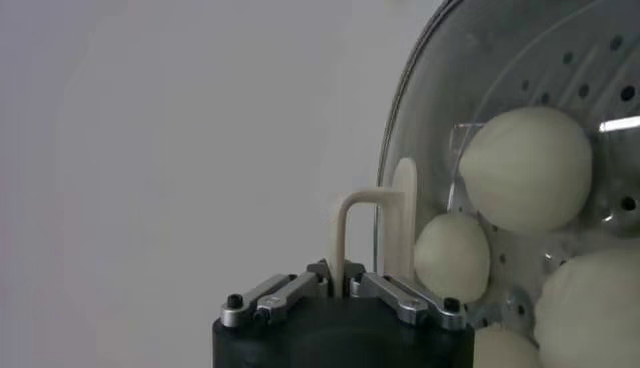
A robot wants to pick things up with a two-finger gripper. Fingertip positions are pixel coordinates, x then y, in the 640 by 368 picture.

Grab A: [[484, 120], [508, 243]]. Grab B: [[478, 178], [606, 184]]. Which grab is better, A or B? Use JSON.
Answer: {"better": "B", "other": "slips"}

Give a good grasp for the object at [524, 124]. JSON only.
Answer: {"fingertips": [[516, 103], [545, 245]]}

